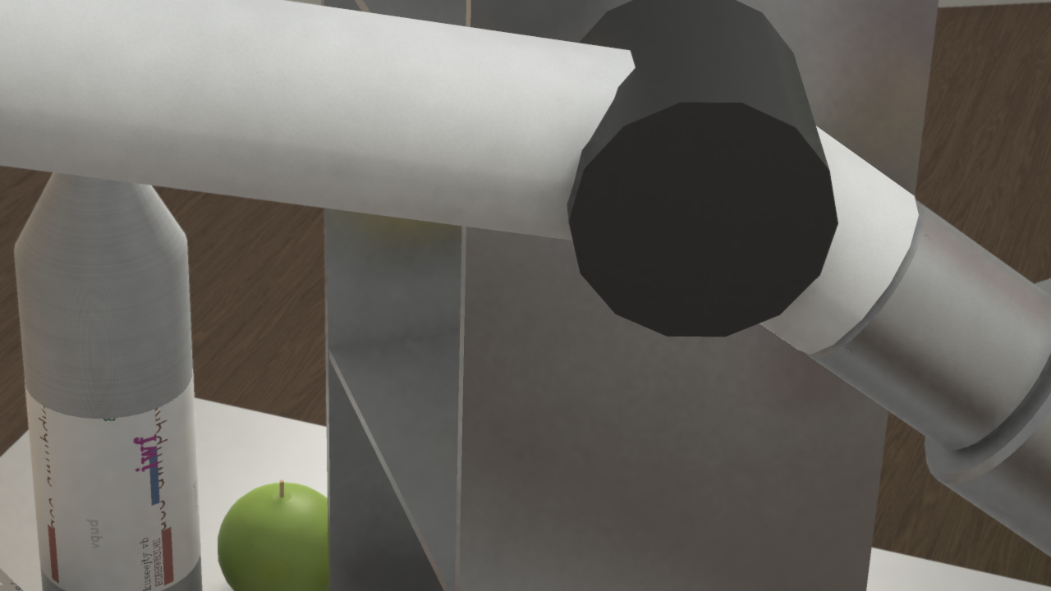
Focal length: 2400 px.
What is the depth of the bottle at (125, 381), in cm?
123.6
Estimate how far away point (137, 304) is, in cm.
121.0
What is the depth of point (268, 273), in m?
3.287
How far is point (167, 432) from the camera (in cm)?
125.8
